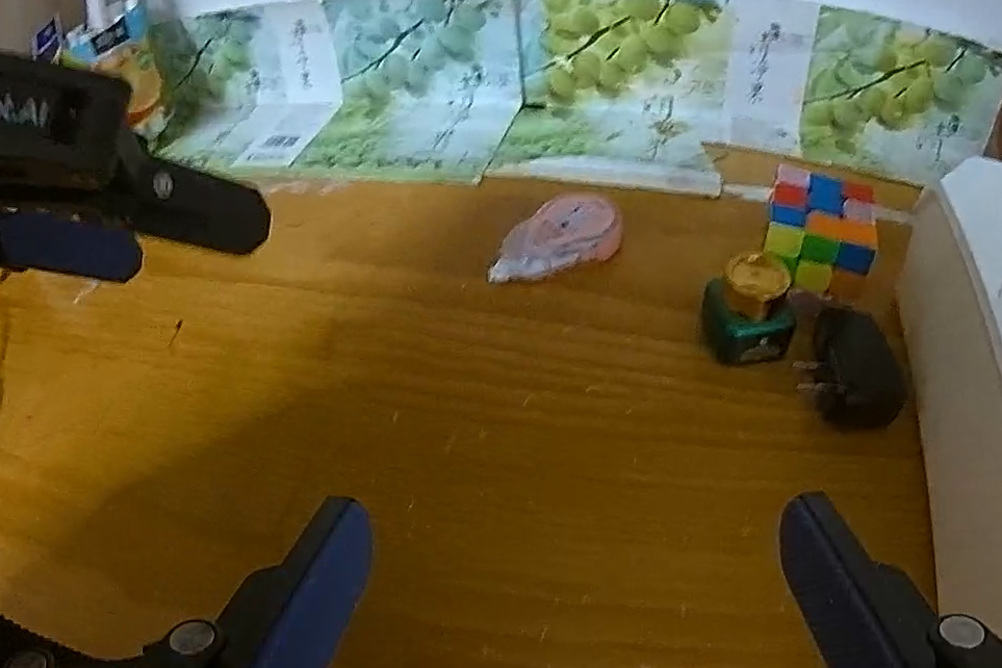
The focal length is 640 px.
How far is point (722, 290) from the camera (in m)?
0.294
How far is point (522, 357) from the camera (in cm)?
30.8
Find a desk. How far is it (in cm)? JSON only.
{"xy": [518, 429], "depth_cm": 28.1}
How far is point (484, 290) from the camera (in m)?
0.341
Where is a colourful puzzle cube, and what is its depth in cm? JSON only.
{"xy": [822, 231], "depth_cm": 28.6}
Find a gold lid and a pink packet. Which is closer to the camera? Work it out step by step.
Gold lid: at (751, 310), depth ≈ 28.4 cm
Pink packet: at (563, 242), depth ≈ 34.0 cm
Depths: 28.4 < 34.0
Closer: gold lid
